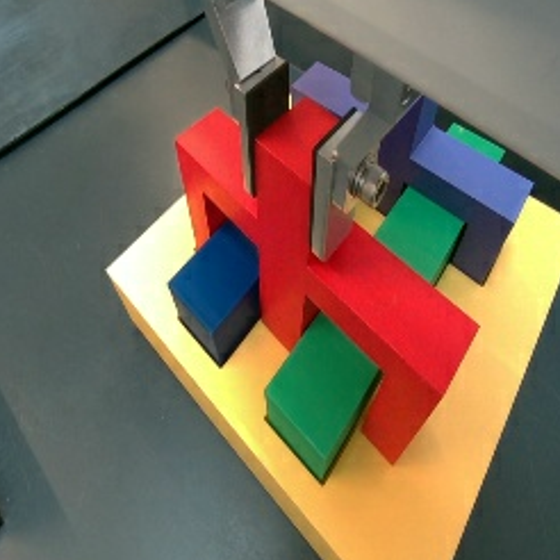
Looking at this photo, is pixel 64,517 or pixel 290,44 farther from where the picture was taken?
pixel 290,44
Camera-wise, pixel 140,401 or pixel 158,524, which is closer?
pixel 158,524
Which one's nearer, pixel 110,53 or pixel 324,231?
pixel 324,231
